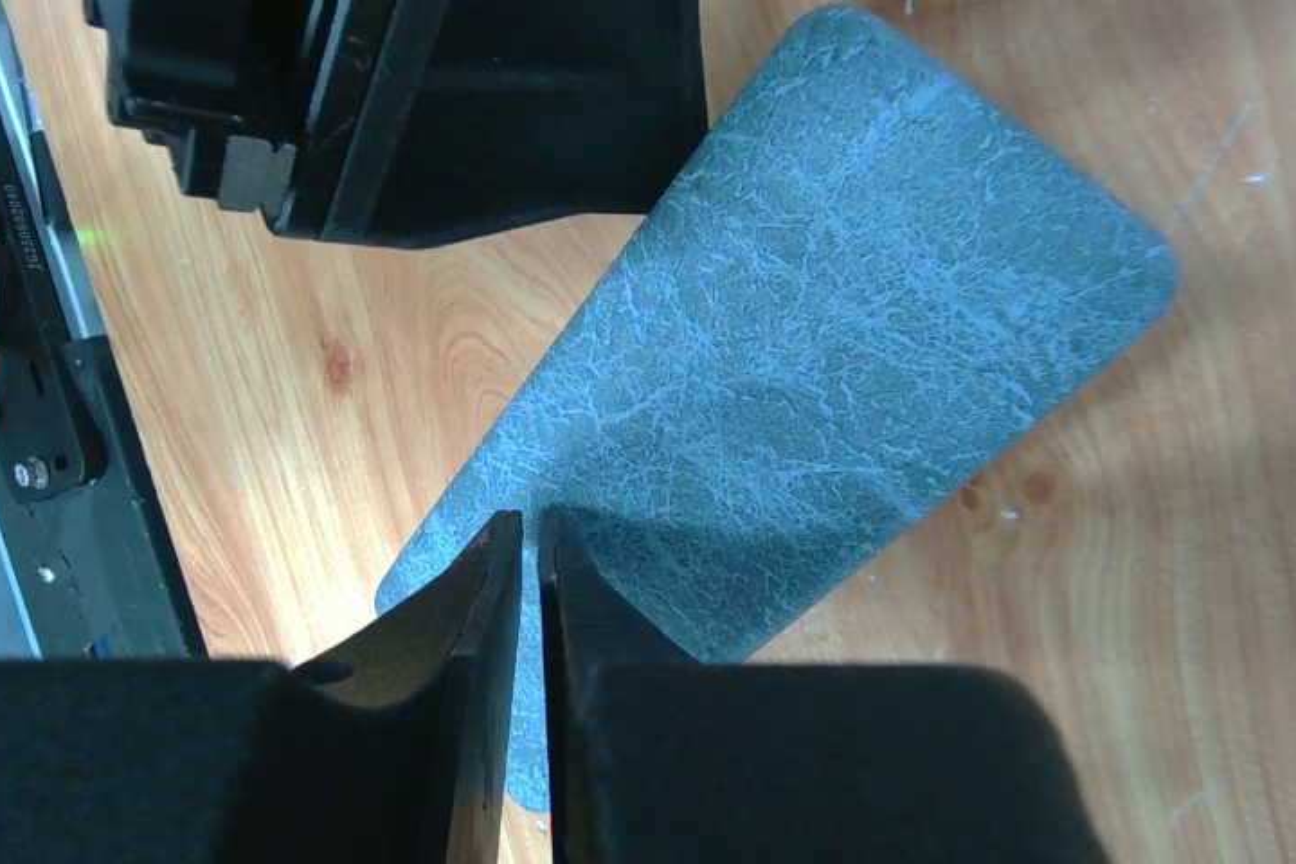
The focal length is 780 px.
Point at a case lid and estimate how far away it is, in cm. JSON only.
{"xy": [850, 342], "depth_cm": 11.6}
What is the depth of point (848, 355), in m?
0.117
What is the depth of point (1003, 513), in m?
0.141
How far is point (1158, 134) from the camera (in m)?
0.120
